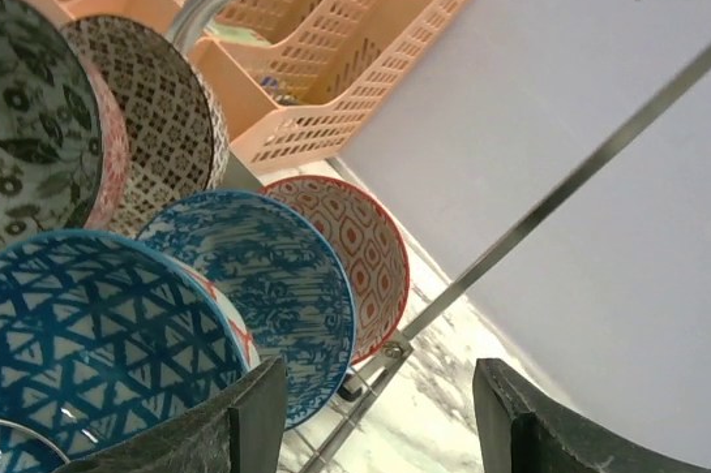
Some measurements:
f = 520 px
gap fingertips the blue bowl located at x=253, y=245 (centimetres): 13
the red-patterned bowl located at x=367, y=241 lateral side: left
tool tip to the red-patterned bowl located at x=367, y=241 along axis (centimetres): 14
